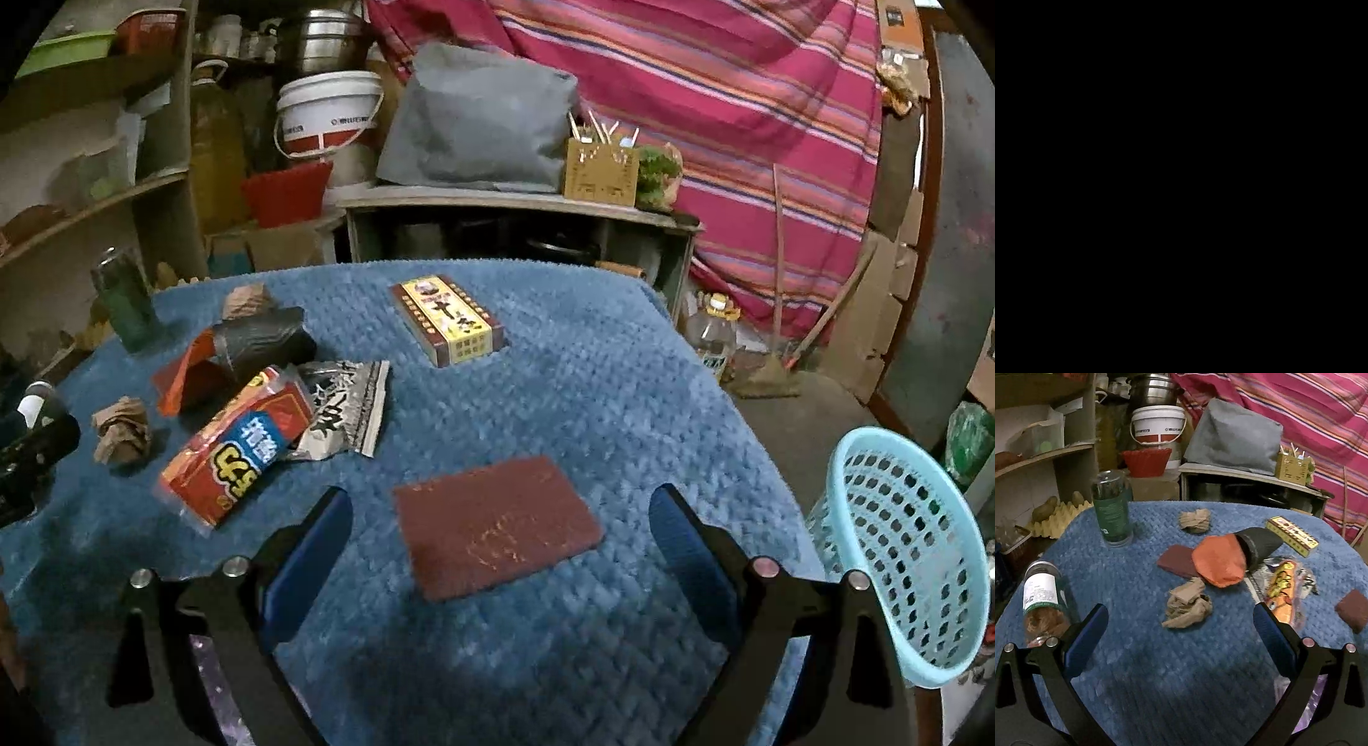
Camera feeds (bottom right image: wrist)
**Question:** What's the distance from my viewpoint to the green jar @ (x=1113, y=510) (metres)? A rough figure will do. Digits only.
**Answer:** 0.25

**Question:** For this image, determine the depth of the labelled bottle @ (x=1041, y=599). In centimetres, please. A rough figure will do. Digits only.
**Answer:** 13

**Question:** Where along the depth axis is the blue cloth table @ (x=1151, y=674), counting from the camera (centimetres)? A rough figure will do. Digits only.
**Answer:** 13

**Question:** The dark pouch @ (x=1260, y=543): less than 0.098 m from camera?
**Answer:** No

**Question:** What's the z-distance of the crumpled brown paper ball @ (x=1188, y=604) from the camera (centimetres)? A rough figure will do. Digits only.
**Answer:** 16

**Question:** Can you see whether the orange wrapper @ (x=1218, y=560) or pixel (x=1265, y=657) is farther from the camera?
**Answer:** orange wrapper @ (x=1218, y=560)

